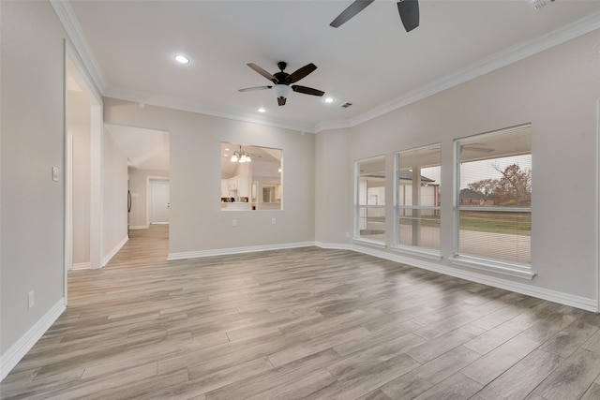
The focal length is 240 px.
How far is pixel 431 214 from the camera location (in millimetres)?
4305

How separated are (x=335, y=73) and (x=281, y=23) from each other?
1.30m

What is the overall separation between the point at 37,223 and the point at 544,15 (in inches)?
212

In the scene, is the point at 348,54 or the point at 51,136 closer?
the point at 51,136

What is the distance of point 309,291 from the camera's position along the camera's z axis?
3.10 m

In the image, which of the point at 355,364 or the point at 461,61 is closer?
the point at 355,364

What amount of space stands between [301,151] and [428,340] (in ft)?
16.3

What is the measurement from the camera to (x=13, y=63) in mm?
1731

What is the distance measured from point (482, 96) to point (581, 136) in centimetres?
125

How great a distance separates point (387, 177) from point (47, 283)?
5145 millimetres

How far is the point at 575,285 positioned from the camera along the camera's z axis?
8.75 ft

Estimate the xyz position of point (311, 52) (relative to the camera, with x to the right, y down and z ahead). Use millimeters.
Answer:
(157, -1966, 3191)

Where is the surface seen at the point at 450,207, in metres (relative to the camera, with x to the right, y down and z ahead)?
(2.43, 0.12, 3.86)

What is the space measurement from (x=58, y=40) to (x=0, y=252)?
7.32 feet

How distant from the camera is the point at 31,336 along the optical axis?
190cm

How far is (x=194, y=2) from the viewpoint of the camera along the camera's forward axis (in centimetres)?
241

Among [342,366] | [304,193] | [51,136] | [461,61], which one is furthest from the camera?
[304,193]

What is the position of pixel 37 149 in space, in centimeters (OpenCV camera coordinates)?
(-226, -43, 205)

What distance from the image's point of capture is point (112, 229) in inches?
202

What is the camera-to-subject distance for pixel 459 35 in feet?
9.42

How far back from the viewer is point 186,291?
10.1 ft

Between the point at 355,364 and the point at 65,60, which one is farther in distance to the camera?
the point at 65,60

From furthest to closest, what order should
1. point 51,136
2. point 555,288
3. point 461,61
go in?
point 461,61
point 555,288
point 51,136
